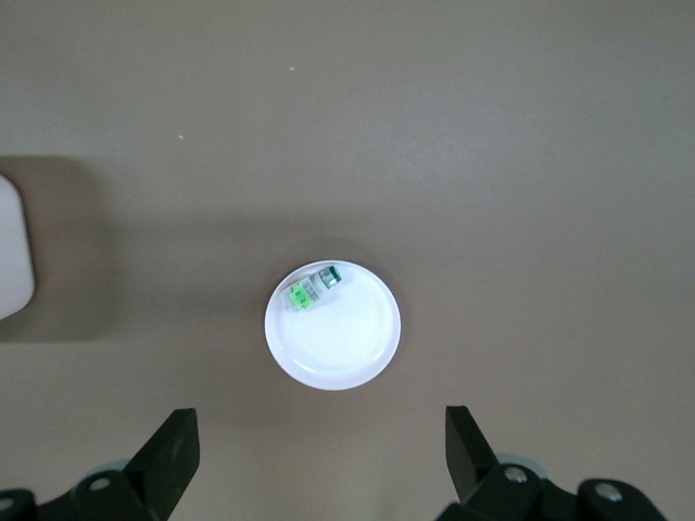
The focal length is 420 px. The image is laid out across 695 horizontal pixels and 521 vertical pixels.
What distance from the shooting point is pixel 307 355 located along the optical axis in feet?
1.95

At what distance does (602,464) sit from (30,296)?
85.9 centimetres

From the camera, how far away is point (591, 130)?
0.53m

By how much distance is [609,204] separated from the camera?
551 millimetres

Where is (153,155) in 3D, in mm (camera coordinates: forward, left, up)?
(547, 257, 140)

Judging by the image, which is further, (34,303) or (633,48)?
(34,303)

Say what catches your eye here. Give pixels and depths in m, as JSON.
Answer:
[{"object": "pink plate", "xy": [358, 358], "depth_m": 0.594}]

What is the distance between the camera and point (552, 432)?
0.61 metres

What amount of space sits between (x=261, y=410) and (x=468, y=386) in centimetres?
30.3

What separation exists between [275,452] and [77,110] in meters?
0.55

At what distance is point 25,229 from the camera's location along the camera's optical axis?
566 millimetres

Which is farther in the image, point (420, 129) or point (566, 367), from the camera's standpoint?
point (566, 367)

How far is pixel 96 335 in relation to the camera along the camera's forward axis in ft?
1.95

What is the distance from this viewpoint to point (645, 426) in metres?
0.61

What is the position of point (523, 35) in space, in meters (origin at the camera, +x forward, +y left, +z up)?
(0.514, -0.215, 0.280)

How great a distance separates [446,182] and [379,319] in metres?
0.20

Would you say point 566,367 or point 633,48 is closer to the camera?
point 633,48

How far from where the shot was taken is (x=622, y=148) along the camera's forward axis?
53.7 cm
